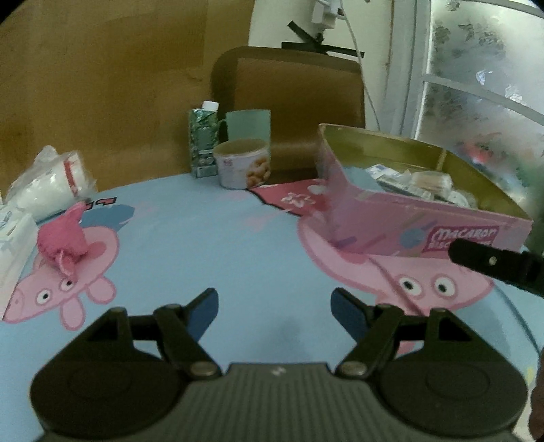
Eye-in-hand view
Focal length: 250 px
[request] Please report the distance between the lens and the table near x=211, y=244. Tell me briefly.
[reply] The depth is 0.24 m.
[request] Where along the depth axis is the pink soft toy near x=64, y=246, counting from the camera? Tell me briefly.
[reply] About 0.18 m from the camera.
[request] What is the distance between the camera and the spot at x=478, y=318? Tell me briefly.
[reply] I'd estimate 0.18 m.
[request] Between the spot at x=352, y=197 and the spot at x=338, y=116, which is further from where the shot was taken? Tell me briefly.
[reply] That would be the spot at x=338, y=116.
[request] Find the depth of the spot at x=370, y=203. Tell me briefly.
[reply] Looks like 0.21 m.
